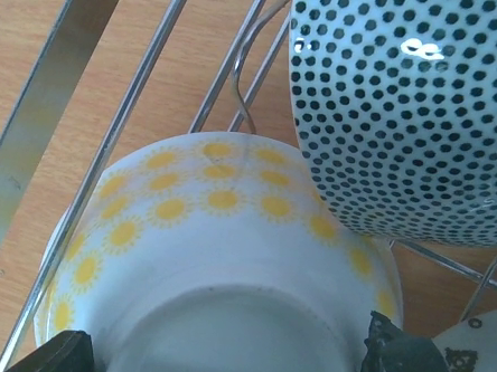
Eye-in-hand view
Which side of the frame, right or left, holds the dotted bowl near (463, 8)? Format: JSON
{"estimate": "right"}
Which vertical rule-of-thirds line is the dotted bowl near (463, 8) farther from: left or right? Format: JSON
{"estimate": "left"}
